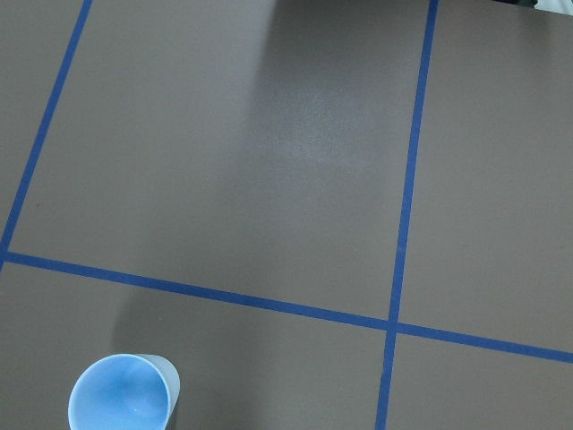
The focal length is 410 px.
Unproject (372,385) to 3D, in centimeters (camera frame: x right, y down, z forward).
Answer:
(8.4, 16.9, 40.6)

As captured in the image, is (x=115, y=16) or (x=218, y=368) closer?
(x=218, y=368)

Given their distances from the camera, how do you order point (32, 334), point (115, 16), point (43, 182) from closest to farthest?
1. point (32, 334)
2. point (43, 182)
3. point (115, 16)

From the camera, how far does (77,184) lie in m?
0.43

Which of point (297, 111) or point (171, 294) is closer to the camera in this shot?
point (171, 294)

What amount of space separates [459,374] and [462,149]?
0.783 ft

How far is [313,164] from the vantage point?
449 millimetres

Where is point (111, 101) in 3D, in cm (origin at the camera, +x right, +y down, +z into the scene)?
(-19.3, -12.3, 45.4)

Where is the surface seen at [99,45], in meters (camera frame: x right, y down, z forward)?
(-0.212, -0.191, 0.467)

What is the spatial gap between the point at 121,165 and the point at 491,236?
402 mm

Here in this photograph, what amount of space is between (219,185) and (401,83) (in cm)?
23.7

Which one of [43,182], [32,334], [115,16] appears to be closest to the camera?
[32,334]

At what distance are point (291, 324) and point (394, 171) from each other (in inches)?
7.76

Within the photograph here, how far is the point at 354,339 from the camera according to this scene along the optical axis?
414 millimetres

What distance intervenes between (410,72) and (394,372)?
0.33 meters

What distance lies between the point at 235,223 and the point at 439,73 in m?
0.29

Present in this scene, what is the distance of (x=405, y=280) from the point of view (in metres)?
0.43

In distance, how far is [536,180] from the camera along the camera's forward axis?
456 mm

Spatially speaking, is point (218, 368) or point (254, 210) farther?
point (254, 210)

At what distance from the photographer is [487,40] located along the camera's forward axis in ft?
1.60

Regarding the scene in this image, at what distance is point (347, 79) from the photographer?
471 mm

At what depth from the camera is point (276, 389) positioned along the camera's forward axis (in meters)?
0.40

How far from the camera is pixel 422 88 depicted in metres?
0.47
